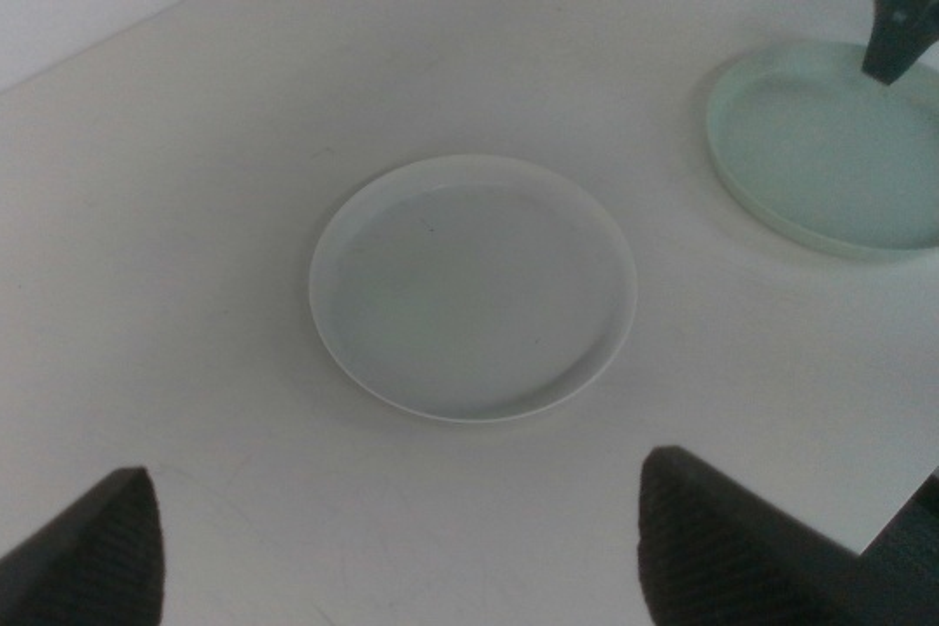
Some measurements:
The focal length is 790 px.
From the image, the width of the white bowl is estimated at 19 centimeters.
